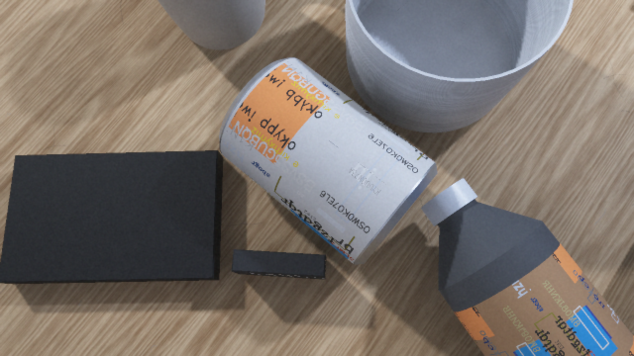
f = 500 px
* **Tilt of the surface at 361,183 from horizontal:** 10°
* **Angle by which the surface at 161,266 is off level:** 0°
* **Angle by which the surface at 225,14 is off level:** 86°
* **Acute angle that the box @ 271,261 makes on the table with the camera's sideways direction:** 4°
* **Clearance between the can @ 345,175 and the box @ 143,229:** 1.0 cm
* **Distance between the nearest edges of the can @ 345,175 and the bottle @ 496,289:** 0.5 cm
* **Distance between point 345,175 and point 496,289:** 9.4 cm
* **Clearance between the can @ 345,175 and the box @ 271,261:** 0.6 cm
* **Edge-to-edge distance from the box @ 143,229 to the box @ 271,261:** 1.3 cm
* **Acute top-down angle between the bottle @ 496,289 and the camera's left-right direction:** 57°
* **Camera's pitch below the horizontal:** 76°
